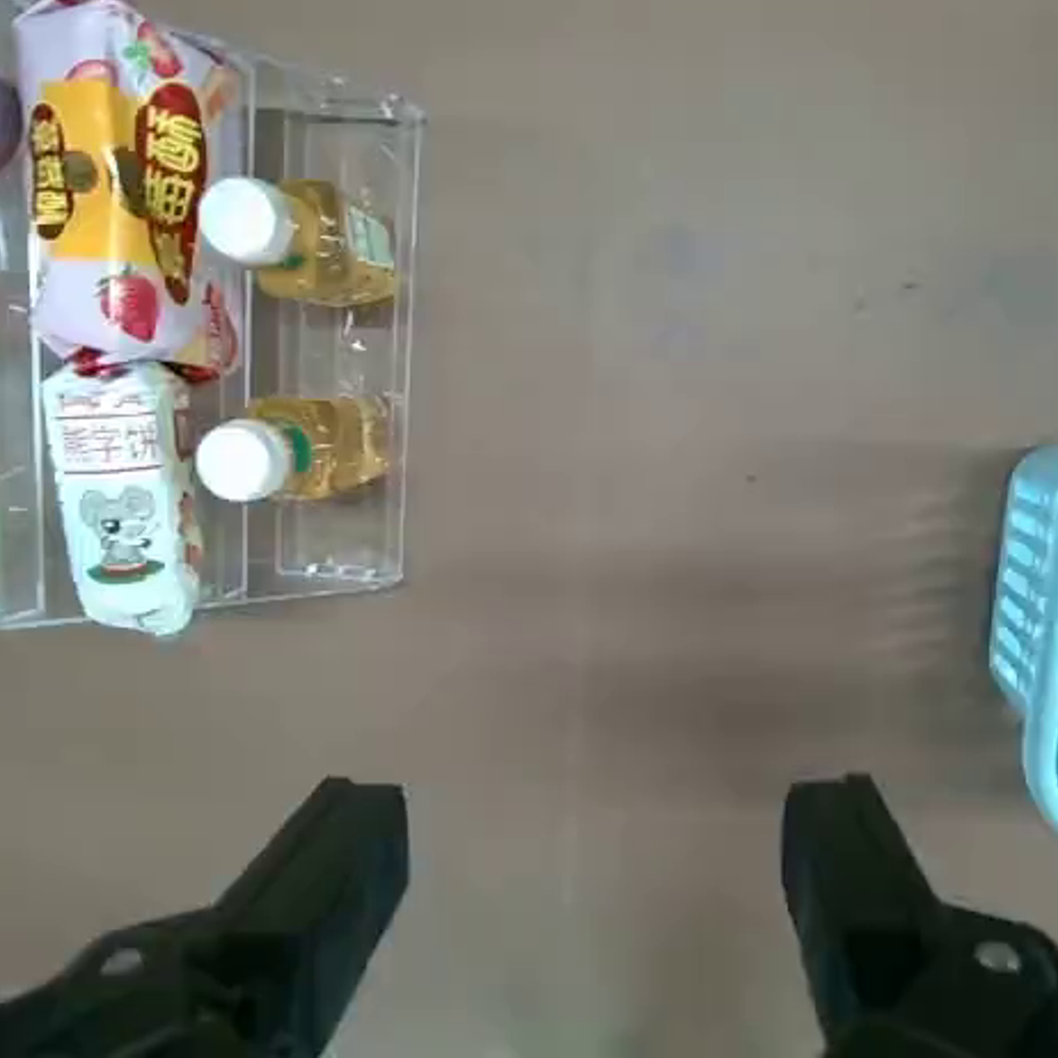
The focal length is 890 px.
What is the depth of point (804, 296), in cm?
58.0
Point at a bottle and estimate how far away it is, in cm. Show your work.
Position in the image: (317, 246)
Edge pixels: (295, 299), (300, 180)
Size in the image = sqrt((300 - 295)^2 + (299 - 180)^2) = 119 px
True size ≈ 6.5 cm
Distance = focal length * true size / size in the image = 890 * 6.5 / 119 = 48.6 cm
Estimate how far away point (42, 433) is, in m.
0.46
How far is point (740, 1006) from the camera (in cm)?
65.6
